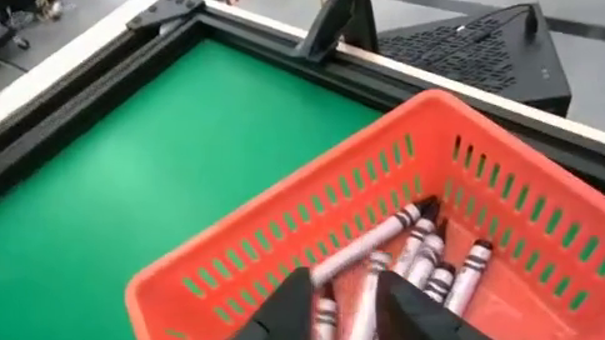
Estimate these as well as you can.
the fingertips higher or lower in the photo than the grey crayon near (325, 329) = higher
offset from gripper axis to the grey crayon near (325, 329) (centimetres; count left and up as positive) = [0.3, -5.1]
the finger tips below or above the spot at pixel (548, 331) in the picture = above
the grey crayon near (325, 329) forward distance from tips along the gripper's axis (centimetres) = 5.3
